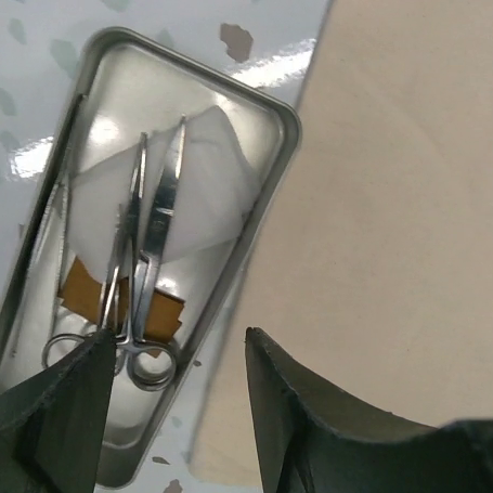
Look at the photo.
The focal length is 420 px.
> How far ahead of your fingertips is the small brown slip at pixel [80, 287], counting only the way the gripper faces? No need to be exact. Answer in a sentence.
I'd say 5 cm.
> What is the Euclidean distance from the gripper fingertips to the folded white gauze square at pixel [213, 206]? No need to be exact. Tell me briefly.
7 cm from the fingertips.
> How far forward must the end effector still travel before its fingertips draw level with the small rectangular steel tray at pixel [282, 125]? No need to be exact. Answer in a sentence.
It's 9 cm.
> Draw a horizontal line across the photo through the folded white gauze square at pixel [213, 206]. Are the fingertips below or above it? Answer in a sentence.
The fingertips appear below the folded white gauze square at pixel [213, 206] in the photo.
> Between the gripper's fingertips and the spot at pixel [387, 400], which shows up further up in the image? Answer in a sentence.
In the image, the gripper's fingertips appear further up.
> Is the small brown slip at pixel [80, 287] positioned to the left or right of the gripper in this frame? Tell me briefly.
My answer: left.
